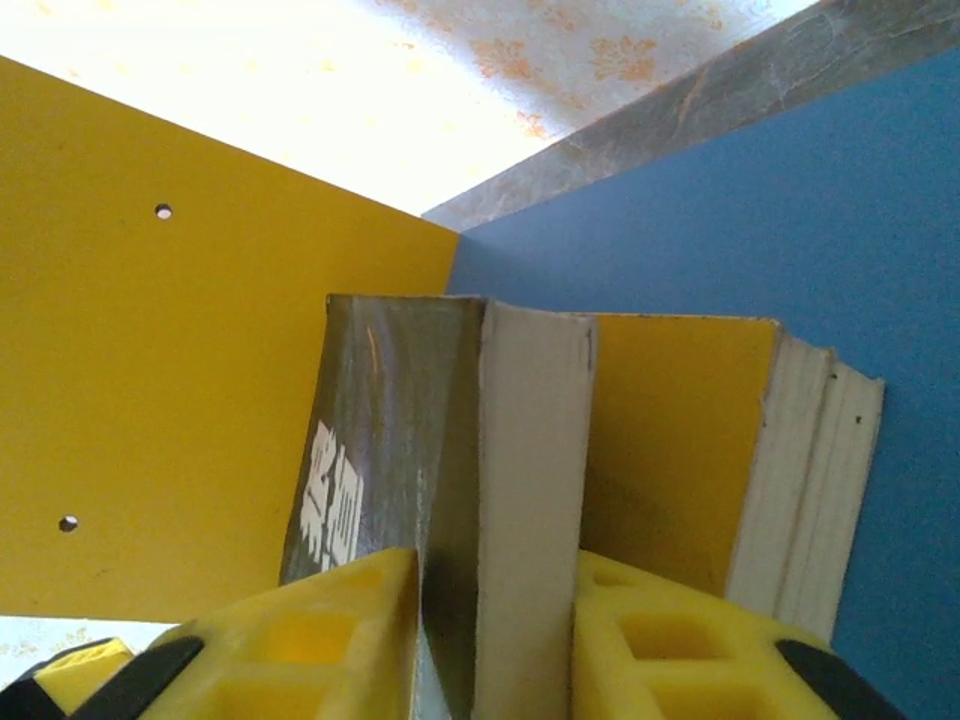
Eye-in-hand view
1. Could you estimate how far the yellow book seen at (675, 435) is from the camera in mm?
Approximately 96 millimeters.
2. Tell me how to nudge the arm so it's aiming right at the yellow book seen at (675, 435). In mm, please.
Translate 31 millimeters to the right and 19 millimeters up.
